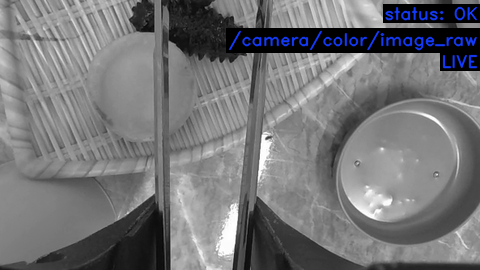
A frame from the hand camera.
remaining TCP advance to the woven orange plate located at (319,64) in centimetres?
9.8 cm.
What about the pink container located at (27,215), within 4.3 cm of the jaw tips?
no
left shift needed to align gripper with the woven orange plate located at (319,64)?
no
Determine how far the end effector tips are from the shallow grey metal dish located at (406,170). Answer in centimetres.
Estimated at 18.8 cm.
